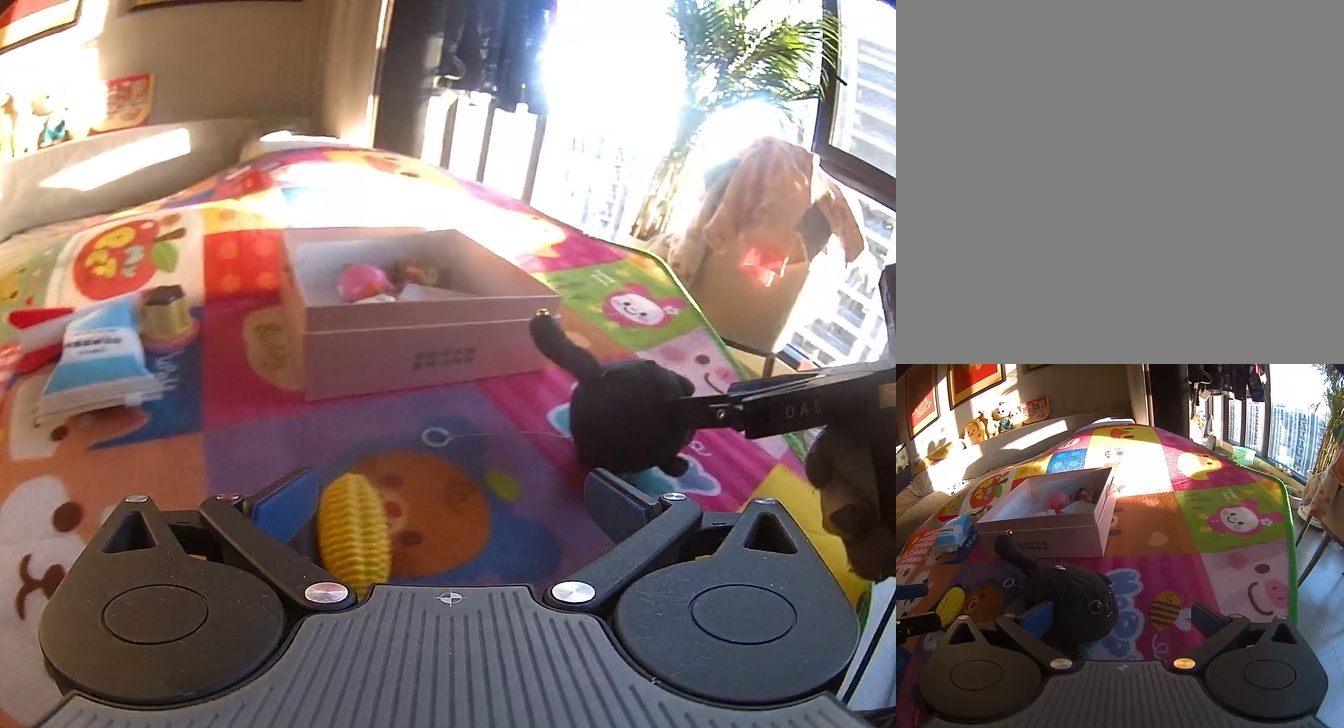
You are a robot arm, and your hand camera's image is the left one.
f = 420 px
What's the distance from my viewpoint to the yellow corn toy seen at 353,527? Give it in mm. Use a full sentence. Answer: The range from the camera to the yellow corn toy seen at 353,527 is 160mm.
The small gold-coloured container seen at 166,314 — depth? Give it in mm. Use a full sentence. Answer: The camera sees the small gold-coloured container seen at 166,314 at a depth of 274mm.
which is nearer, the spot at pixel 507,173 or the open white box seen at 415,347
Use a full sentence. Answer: In the depth comparison of the spot at pixel 507,173 and the open white box seen at 415,347, the closer one is the open white box seen at 415,347.
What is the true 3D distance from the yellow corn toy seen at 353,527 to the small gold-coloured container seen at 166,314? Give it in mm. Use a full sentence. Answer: The segment joining the yellow corn toy seen at 353,527 and the small gold-coloured container seen at 166,314 has a length of 242mm.
